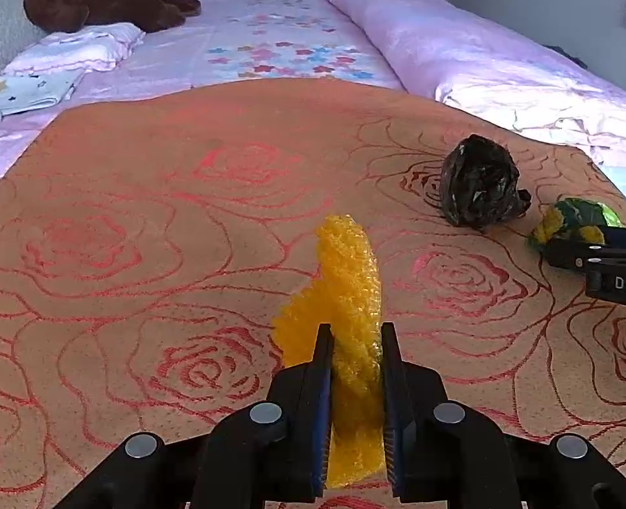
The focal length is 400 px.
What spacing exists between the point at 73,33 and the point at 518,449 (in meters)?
1.35

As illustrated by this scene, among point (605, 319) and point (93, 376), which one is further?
point (605, 319)

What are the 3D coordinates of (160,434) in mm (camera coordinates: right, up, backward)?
(-63, -72, -141)

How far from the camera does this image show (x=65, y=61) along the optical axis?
31.56 inches

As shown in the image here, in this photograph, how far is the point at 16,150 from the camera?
1.831ft

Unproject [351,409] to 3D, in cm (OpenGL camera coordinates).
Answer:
(0.9, -4.1, -9.9)

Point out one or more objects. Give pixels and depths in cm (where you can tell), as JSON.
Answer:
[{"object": "rag", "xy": [573, 224], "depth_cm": 22.9}, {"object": "black bag", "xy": [482, 191], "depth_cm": 24.1}, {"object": "orange rose-patterned tablecloth", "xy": [126, 262], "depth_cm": 20.5}, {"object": "yellow foam net", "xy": [350, 288]}]

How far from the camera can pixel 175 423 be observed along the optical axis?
0.15 meters

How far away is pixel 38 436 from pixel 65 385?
1.12 inches

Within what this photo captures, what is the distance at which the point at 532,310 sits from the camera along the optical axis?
208 mm

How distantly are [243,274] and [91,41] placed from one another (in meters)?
1.05

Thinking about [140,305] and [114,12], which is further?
[114,12]

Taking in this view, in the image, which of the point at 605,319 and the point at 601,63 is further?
the point at 601,63

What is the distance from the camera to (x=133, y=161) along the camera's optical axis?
0.28 m

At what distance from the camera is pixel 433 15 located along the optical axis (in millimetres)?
1091

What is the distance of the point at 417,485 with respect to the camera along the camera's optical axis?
0.203 ft

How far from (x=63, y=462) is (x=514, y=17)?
3.57 m

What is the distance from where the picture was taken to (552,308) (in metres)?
0.21
